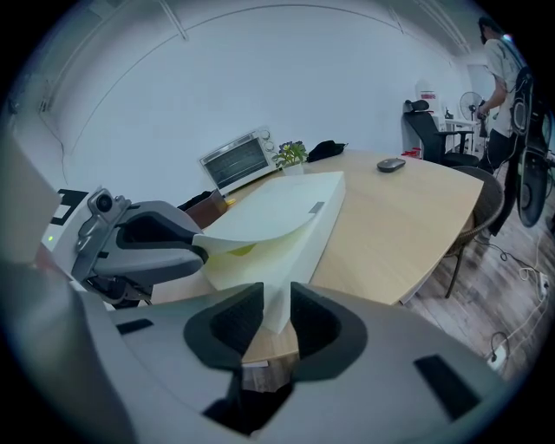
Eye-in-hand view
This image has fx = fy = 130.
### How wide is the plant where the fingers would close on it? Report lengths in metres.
Around 0.081 m.

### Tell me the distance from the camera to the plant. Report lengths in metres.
Around 0.415 m.

